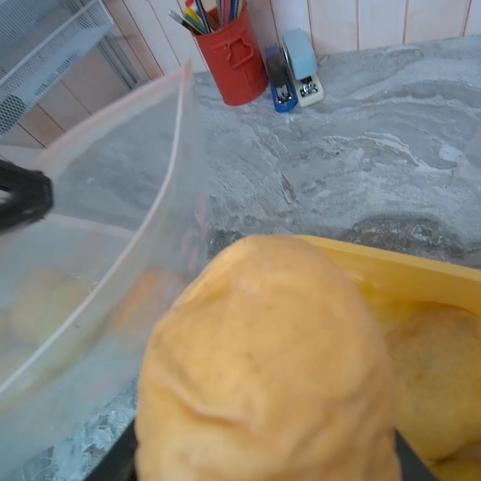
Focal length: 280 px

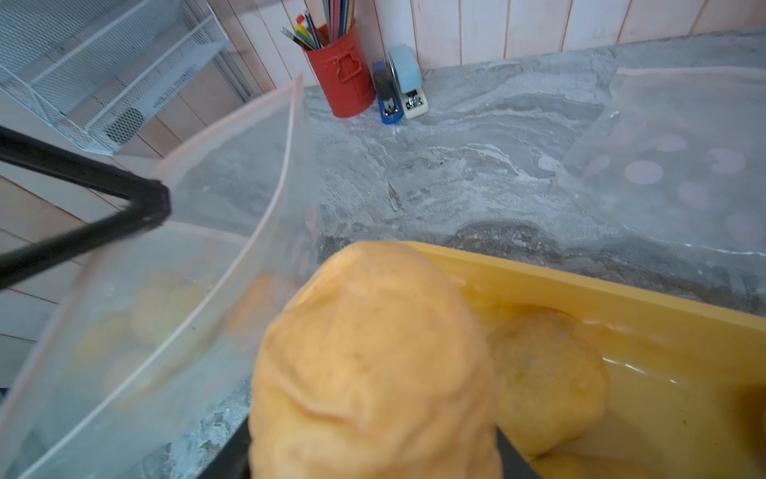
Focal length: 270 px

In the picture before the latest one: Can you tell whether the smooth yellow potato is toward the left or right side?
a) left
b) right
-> b) right
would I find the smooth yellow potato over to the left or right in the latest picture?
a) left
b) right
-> b) right
